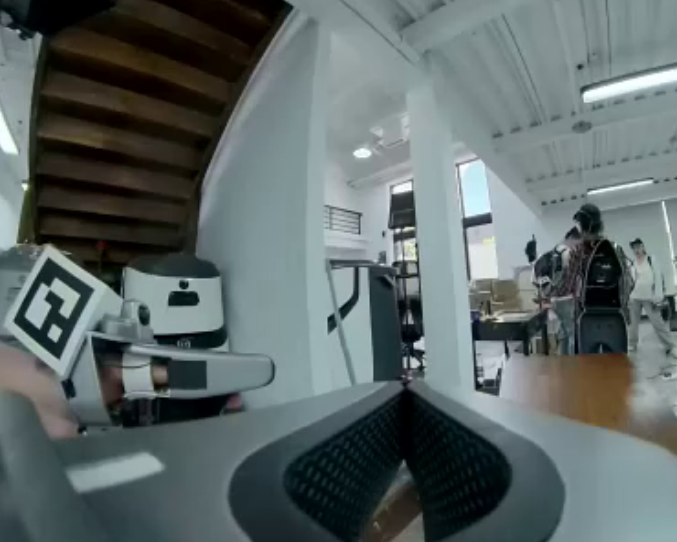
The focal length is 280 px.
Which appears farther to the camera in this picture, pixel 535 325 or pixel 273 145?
pixel 535 325

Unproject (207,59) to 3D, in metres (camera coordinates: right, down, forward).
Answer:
(-0.857, -1.231, 1.394)

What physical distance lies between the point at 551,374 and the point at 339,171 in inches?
301.57

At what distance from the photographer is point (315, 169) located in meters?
1.187

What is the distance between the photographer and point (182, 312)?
4.648 feet

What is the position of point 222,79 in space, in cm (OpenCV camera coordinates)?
(-81.3, -120.4, 156.7)

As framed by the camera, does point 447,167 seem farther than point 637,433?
Yes

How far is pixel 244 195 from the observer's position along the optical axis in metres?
1.686

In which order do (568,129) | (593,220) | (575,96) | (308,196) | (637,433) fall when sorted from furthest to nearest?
1. (568,129)
2. (575,96)
3. (593,220)
4. (308,196)
5. (637,433)

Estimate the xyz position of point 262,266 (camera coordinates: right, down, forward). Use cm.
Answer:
(-38.8, -2.1, 143.5)

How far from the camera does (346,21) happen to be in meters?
1.215

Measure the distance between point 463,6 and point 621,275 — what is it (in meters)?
1.926

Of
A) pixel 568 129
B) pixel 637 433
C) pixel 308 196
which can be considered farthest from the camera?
pixel 568 129

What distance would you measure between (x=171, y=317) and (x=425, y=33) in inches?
85.34

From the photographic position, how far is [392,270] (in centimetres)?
181.1

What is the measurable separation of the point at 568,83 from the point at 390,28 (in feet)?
5.782

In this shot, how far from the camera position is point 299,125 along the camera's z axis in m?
1.247

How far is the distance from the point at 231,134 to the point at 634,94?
373.9 cm

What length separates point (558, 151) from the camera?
107.65 inches

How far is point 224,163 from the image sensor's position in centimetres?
209.4

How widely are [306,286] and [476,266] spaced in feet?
21.270

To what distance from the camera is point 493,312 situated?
2291 mm

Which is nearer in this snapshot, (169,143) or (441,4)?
(441,4)
